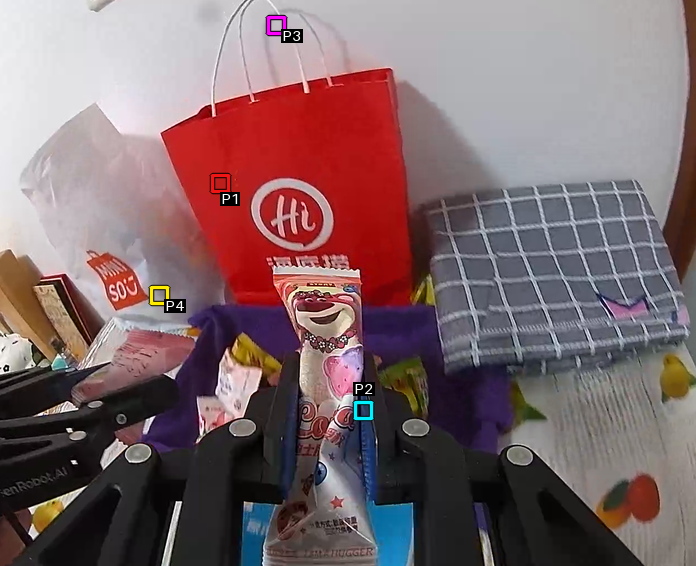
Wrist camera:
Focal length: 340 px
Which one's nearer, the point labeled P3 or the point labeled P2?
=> point labeled P2
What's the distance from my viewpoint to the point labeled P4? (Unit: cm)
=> 39.6
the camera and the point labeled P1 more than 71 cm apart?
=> no
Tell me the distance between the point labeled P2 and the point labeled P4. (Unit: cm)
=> 39.2
